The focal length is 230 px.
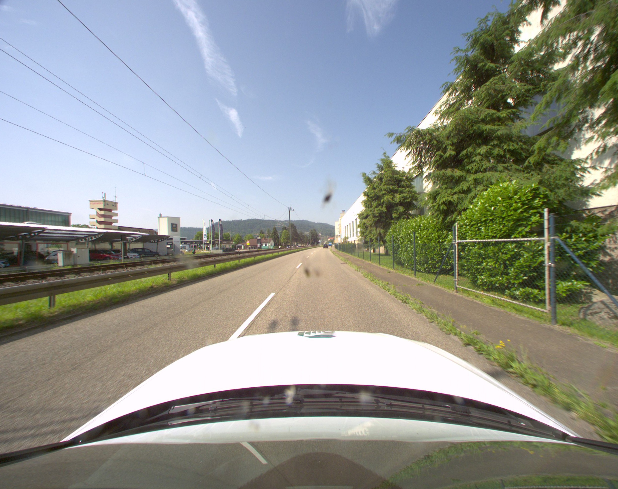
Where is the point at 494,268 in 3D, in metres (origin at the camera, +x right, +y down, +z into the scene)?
(4.69, 0.66, 5.98)

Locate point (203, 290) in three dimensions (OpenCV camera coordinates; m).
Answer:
(-3.72, 1.58, 7.85)

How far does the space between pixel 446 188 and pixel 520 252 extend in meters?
3.00

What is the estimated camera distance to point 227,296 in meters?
6.89

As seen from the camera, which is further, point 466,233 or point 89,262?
point 89,262

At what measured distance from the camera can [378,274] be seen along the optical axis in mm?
10993

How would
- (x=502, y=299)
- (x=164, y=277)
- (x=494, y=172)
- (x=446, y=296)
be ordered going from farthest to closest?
(x=164, y=277) → (x=494, y=172) → (x=446, y=296) → (x=502, y=299)

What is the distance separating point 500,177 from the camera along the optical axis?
6151 mm

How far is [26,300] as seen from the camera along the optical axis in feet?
14.9

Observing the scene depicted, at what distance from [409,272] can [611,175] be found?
6.98m

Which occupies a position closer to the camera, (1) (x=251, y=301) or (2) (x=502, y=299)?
(2) (x=502, y=299)

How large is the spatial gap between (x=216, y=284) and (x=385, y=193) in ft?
46.8

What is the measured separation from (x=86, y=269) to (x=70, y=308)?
989cm

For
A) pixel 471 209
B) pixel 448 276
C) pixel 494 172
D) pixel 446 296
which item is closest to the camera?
pixel 446 296

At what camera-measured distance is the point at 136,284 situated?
25.0ft

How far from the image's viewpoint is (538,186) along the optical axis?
17.7 ft

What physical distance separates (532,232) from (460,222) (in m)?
1.80

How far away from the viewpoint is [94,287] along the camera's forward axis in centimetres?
591

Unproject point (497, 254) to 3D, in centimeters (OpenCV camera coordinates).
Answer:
(473, 28, 595)

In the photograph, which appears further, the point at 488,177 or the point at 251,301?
the point at 488,177

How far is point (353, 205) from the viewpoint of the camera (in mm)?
57632

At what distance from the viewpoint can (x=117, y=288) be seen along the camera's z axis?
22.5ft

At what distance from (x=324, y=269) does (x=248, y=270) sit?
15.1ft
